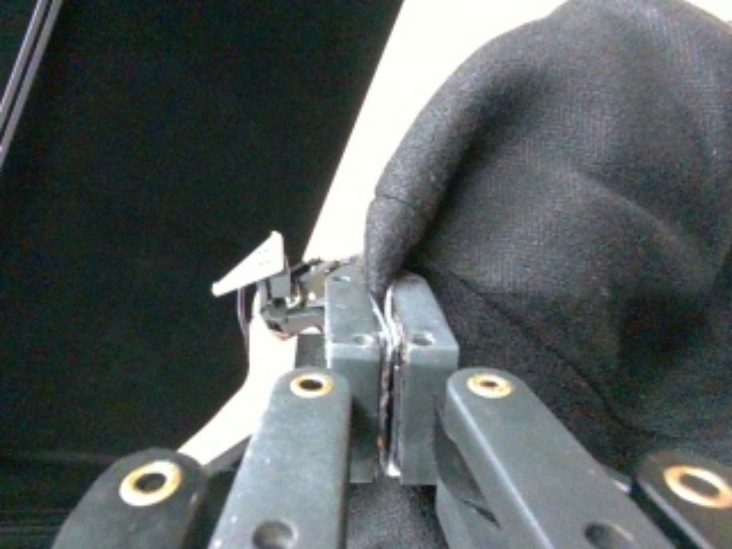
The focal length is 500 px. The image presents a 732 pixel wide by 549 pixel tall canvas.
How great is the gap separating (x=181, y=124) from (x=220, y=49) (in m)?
0.208

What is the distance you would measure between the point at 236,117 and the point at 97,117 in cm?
33.3

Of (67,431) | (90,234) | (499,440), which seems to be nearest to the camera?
(499,440)

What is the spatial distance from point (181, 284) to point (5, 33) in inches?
26.97

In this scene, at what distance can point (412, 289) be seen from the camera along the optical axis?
10.7cm

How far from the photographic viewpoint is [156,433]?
4.772ft

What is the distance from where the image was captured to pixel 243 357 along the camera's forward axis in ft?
4.975

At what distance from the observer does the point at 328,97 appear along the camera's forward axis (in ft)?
4.527

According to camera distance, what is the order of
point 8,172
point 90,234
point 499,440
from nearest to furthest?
1. point 499,440
2. point 8,172
3. point 90,234

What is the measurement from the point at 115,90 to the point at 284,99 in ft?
1.382

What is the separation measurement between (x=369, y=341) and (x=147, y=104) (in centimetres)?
125.2

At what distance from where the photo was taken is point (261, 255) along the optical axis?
50.6 centimetres

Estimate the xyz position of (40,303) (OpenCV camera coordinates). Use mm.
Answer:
(-800, 70, 1158)

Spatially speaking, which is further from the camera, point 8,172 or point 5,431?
point 5,431

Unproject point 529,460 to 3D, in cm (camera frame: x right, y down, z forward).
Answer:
(1.9, 2.2, 5.9)

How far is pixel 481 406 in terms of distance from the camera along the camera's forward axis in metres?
0.070

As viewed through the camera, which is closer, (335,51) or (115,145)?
(115,145)

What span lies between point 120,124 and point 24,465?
947 millimetres

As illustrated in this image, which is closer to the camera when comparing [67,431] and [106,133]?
[106,133]

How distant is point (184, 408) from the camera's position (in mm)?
1469

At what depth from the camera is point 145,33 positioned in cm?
109.7

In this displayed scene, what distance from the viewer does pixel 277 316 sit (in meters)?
0.503

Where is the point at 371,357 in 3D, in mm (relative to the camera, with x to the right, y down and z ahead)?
(1, 14, 83)
